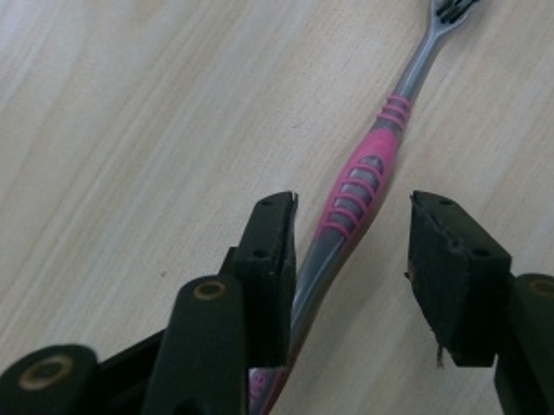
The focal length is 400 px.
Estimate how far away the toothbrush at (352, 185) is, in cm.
12.8
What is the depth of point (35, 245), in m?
0.14
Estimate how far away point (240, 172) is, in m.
0.13
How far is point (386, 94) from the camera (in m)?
0.13
